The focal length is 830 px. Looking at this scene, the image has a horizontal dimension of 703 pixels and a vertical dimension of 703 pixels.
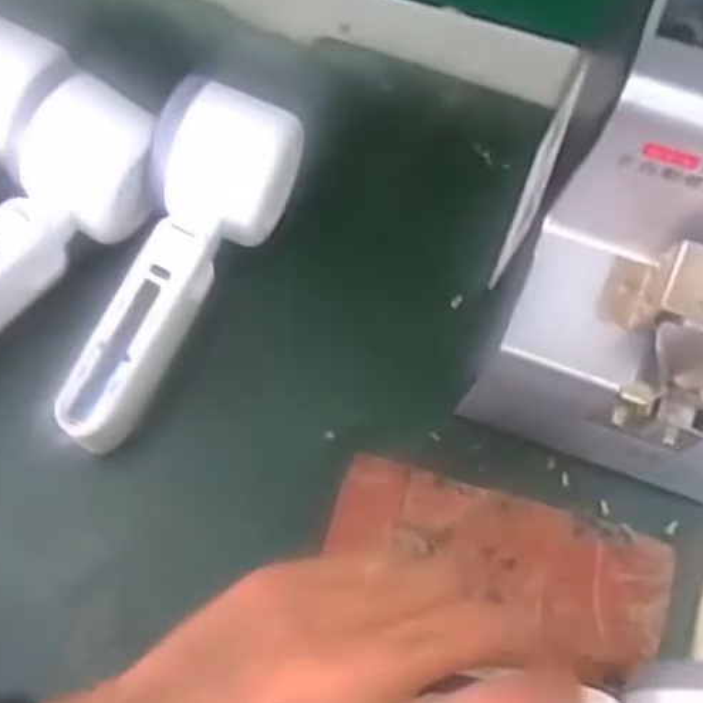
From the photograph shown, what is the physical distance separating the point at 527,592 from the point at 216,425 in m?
0.158

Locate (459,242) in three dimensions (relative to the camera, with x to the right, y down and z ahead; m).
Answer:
(0.047, -0.047, 0.411)

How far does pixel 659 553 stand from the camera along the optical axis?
0.329 meters

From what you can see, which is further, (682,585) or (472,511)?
(682,585)

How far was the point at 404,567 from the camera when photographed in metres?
0.265

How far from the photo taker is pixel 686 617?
0.358 meters

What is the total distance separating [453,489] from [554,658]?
74 mm

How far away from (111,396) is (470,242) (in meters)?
0.181

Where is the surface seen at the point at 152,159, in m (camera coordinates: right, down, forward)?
(-0.086, -0.079, 0.365)

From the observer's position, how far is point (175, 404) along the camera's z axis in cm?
38.1

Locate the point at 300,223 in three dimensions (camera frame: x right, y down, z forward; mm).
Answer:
(-26, -57, 410)

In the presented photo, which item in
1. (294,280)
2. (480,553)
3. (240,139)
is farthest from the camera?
(294,280)

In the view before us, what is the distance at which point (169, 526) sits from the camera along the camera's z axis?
0.370 meters

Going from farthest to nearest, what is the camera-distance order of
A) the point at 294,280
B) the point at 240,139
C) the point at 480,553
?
the point at 294,280, the point at 240,139, the point at 480,553

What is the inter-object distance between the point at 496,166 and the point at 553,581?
8.06 inches

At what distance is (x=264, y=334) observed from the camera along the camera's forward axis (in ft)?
1.311

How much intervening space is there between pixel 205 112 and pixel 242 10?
0.381 feet

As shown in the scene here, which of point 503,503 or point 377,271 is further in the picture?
point 377,271

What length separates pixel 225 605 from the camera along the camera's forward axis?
0.846ft

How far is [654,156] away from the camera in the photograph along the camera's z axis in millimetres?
289

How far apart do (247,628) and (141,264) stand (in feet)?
0.551

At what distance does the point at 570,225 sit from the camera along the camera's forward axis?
0.332m

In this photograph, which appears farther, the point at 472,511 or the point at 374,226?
the point at 374,226
